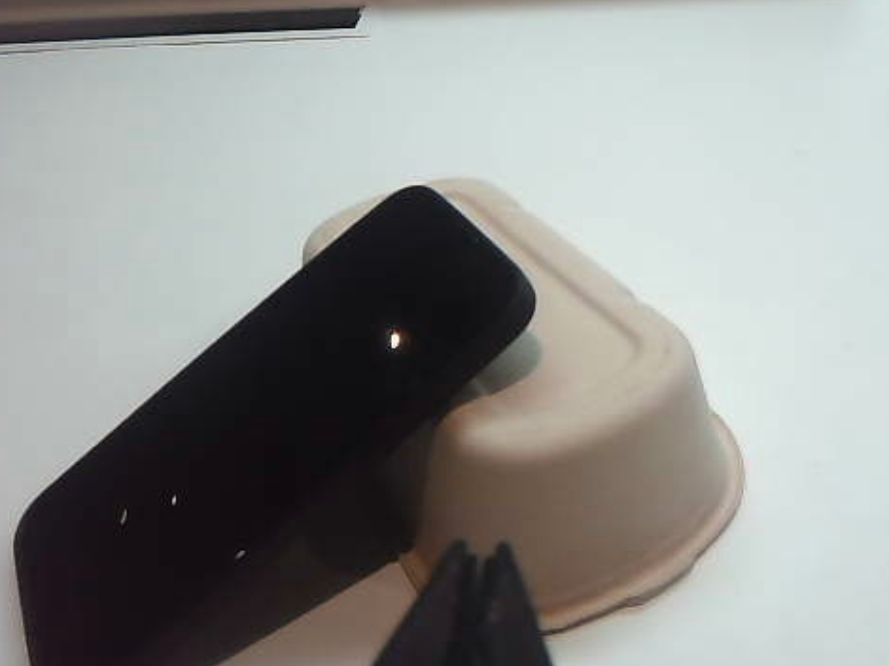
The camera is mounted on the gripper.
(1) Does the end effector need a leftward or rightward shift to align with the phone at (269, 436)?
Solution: left
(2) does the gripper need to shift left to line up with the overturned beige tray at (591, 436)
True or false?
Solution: false
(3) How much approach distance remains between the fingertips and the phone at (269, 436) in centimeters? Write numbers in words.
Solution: eleven centimetres
